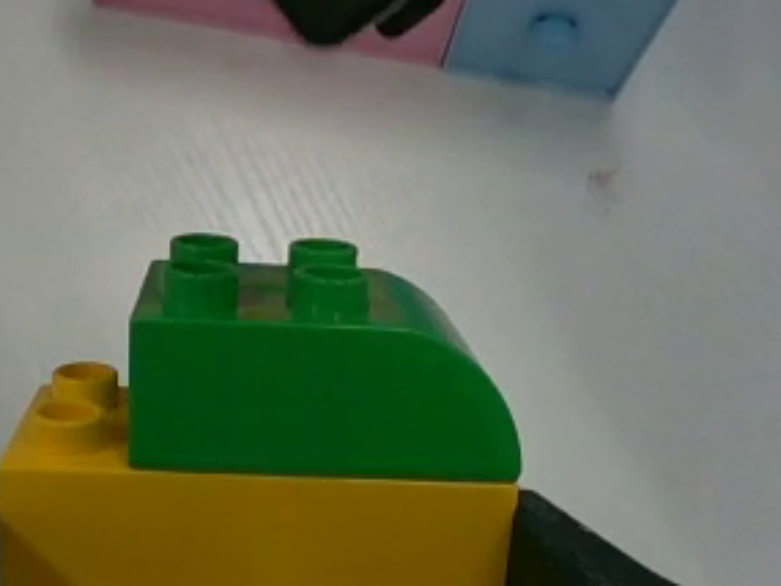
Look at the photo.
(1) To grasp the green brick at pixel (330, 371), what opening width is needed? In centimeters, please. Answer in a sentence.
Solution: A grasp on the green brick at pixel (330, 371) requires a jaw opening of about 4.1 centimeters.
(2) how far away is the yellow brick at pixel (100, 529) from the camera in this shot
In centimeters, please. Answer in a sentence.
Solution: From the lens, the yellow brick at pixel (100, 529) is about 13.1 centimeters away.
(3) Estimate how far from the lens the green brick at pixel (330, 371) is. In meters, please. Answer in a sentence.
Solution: Looking through the camera, the green brick at pixel (330, 371) is about 0.126 meters away.
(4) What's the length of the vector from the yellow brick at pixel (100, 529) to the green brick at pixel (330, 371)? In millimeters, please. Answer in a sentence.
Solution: The distance separating the yellow brick at pixel (100, 529) and the green brick at pixel (330, 371) is roughly 34 millimeters.
